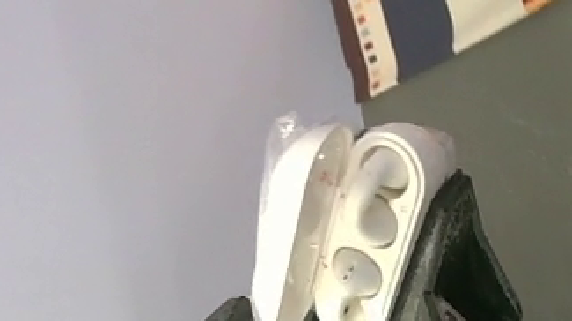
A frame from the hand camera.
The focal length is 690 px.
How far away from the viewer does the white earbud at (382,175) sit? About 17.9 centimeters
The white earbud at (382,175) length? About 2.5 centimeters
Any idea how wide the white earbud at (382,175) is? About 1.2 centimeters
